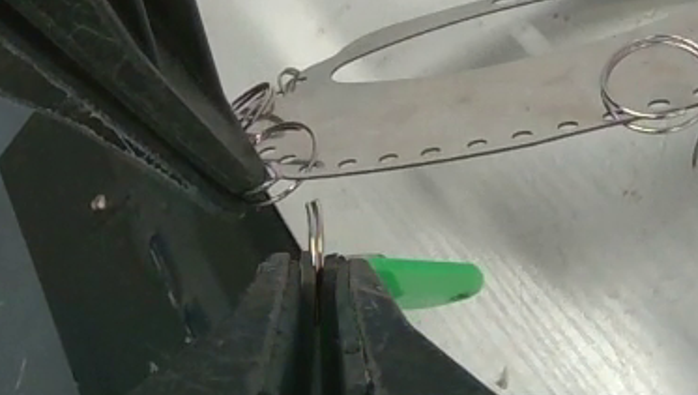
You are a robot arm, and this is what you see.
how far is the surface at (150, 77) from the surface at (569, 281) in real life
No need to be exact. 15 cm
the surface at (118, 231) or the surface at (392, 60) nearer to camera the surface at (392, 60)
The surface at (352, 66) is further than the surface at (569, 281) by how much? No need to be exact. 7 cm
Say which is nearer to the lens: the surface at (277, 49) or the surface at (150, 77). the surface at (150, 77)
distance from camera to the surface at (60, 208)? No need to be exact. 41 cm
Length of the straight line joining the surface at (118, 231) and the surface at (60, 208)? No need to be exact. 5 cm
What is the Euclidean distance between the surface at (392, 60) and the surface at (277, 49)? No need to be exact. 6 cm
